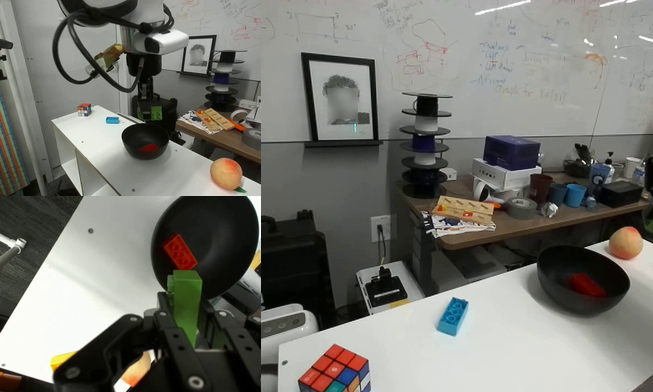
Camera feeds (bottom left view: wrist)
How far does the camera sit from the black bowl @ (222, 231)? 33.2 cm
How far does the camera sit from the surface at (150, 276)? 36.3 cm
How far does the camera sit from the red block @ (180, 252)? 31.8 cm
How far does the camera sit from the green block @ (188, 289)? 15.7 cm
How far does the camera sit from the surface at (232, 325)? 10.9 cm
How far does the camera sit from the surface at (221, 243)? 33.9 cm
